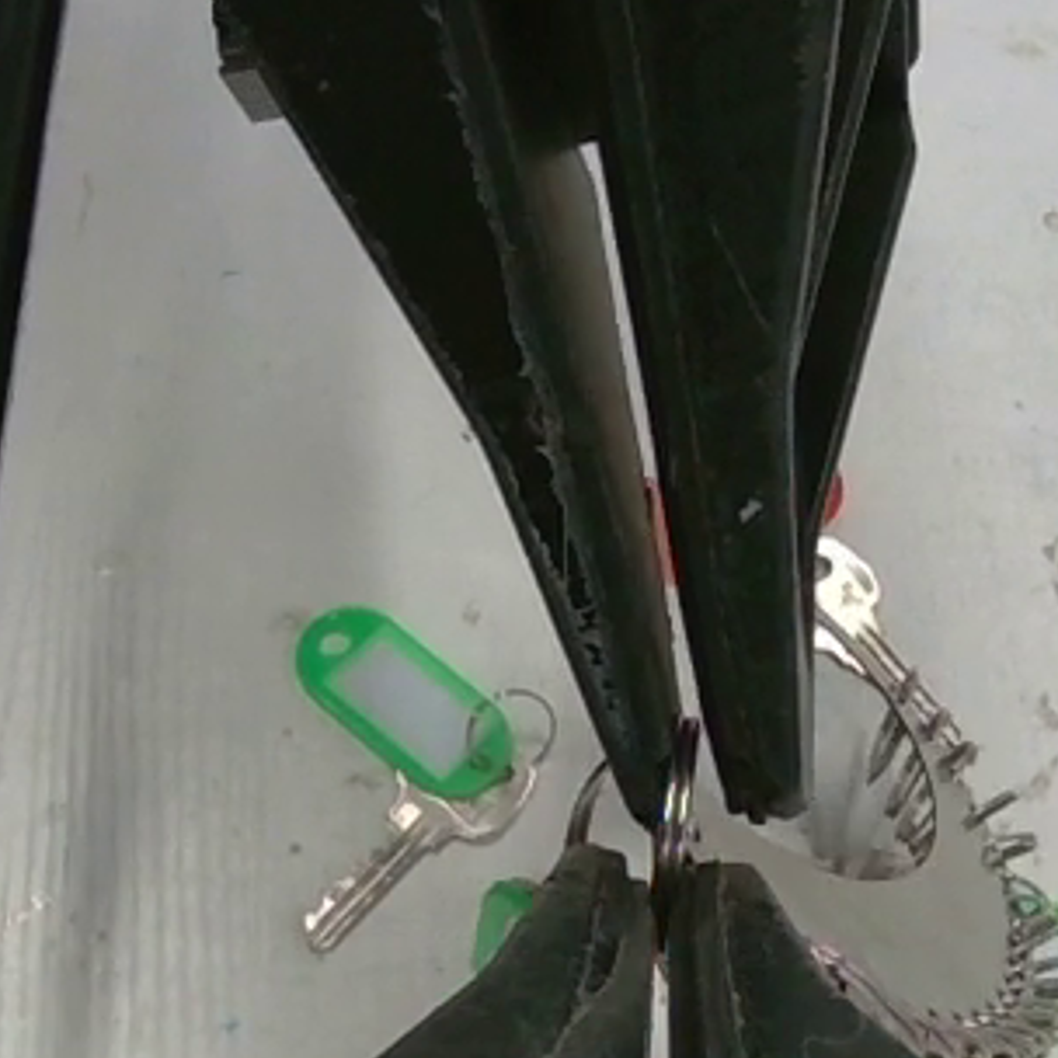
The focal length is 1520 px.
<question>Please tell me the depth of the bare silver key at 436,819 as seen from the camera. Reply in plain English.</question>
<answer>It's roughly 28.9 cm from the lens.</answer>
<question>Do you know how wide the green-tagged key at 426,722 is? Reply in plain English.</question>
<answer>My estimate is 2.2 cm.</answer>
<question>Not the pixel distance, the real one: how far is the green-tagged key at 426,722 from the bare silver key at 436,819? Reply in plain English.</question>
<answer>roughly 2.0 cm</answer>
